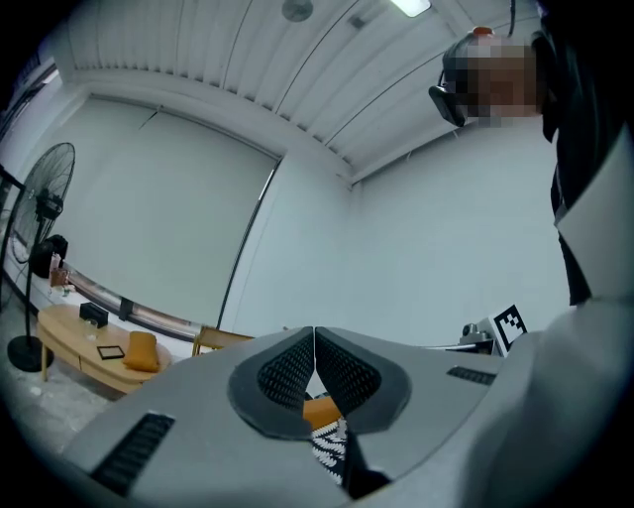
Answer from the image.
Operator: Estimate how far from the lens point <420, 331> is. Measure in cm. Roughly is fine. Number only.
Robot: 84
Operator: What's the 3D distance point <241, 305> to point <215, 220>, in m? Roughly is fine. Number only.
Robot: 0.79
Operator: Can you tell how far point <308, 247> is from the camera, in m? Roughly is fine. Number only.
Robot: 1.50
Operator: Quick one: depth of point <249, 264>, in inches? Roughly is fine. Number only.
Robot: 46
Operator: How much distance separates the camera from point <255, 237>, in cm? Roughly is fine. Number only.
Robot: 122
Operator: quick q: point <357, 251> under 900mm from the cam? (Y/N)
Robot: N
